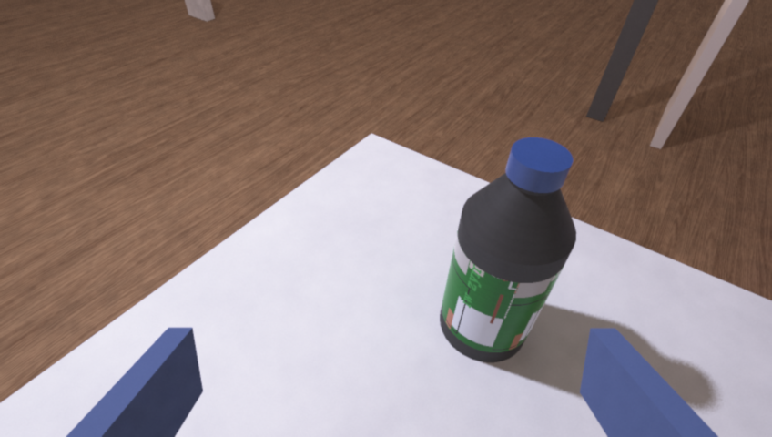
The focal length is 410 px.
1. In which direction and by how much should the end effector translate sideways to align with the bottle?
right by 6.2 centimetres
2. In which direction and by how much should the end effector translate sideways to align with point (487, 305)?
right by 5.9 centimetres
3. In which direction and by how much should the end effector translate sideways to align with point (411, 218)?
right by 2.0 centimetres
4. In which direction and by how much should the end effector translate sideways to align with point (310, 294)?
left by 6.4 centimetres
